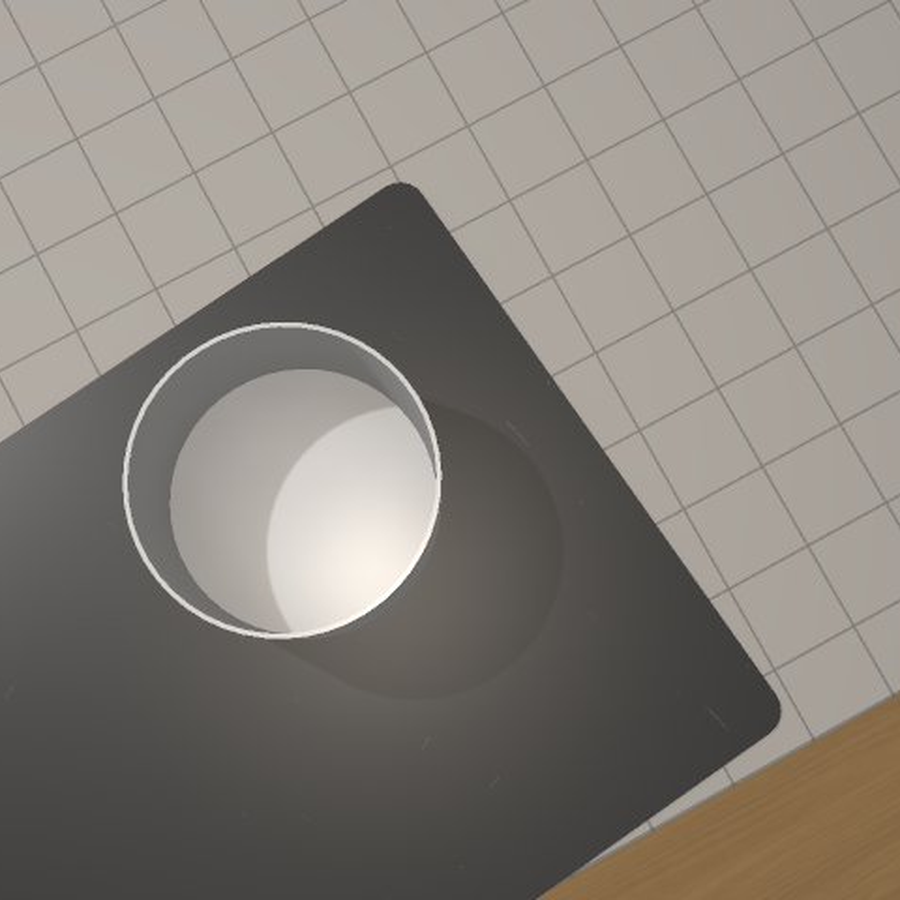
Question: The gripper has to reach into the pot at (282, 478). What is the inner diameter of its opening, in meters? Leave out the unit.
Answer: 0.151

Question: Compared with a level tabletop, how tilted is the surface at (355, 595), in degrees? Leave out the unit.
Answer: 0

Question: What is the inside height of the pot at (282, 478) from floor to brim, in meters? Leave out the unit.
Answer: 0.107

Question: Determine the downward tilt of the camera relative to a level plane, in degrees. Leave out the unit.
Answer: 82

